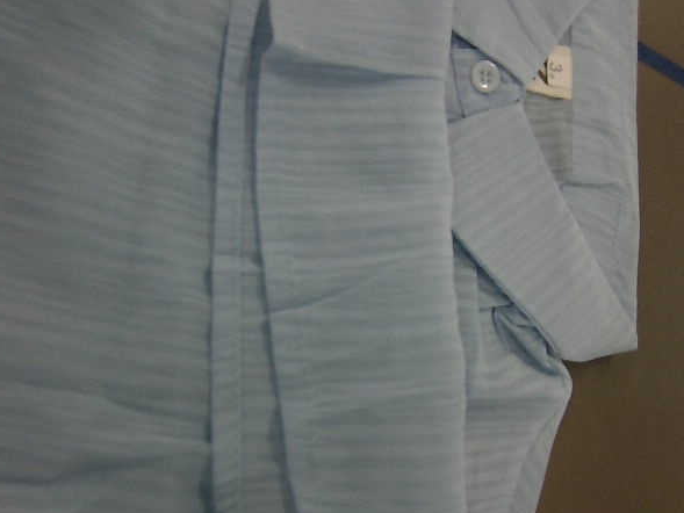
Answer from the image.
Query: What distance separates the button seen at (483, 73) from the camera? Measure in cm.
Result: It's roughly 20.6 cm from the lens.
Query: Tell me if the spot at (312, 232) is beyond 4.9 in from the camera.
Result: yes
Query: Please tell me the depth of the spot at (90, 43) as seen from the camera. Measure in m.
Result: That's 0.149 m.
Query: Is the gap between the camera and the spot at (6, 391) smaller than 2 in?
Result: no
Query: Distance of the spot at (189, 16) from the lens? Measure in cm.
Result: The camera is 16.2 cm from the spot at (189, 16).
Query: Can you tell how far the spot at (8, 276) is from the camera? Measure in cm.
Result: 13.6 cm, roughly.
